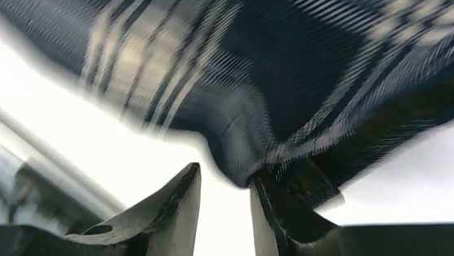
How far do I need to slide sideways to line up with the cloth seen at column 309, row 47? Give it in cm. Answer in a sentence.
=> The horizontal offset in the image from the tool tip to the cloth is 3.0 cm to the right.
How far in front of the end effector tip, along its axis, is the cloth? Give it in cm. Answer in a sentence.
=> The axial distance from the jaws to the cloth is 0.9 cm.
